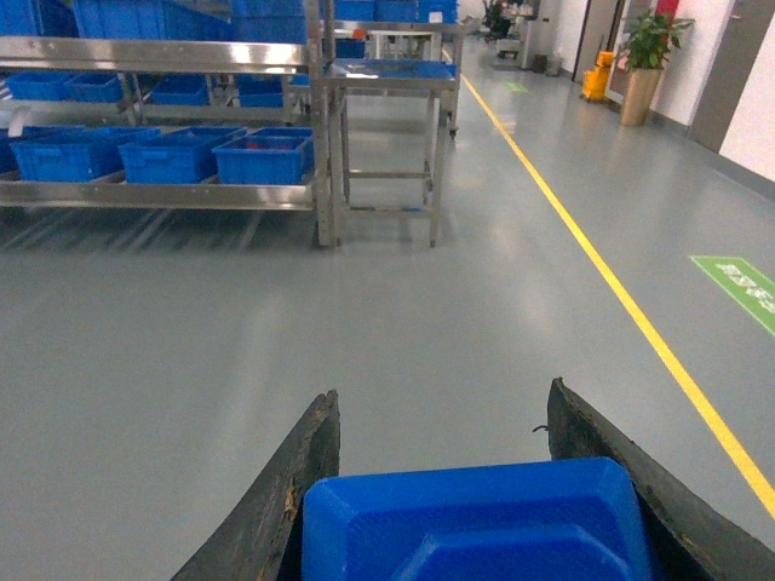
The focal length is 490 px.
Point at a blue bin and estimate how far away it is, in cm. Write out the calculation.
Position in the image: (558, 521)
Opposite edges: (304, 519), (641, 519)
Apparent size = 641 − 304 = 337 px
Actual size ≈ 4.5 cm
Depth = focal length × actual size / apparent size = 490 × 4.5 / 337 = 6.5 cm
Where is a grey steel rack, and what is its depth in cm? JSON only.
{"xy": [184, 51], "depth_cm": 176.9}
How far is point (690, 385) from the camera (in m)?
1.618
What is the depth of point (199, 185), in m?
2.053
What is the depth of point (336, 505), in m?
0.070
